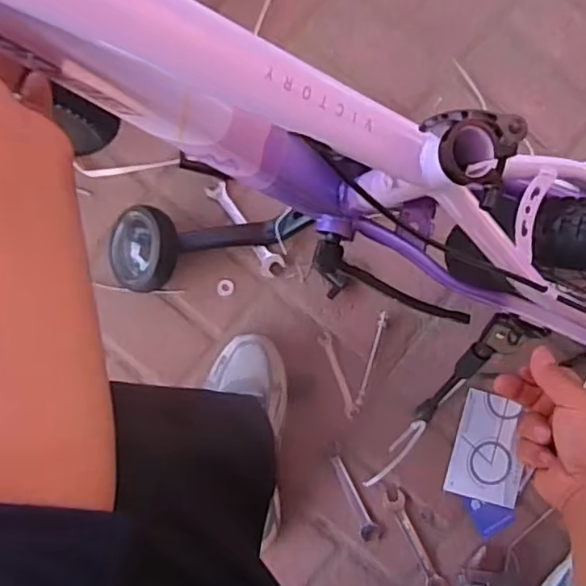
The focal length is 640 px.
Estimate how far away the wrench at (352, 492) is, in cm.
85.2
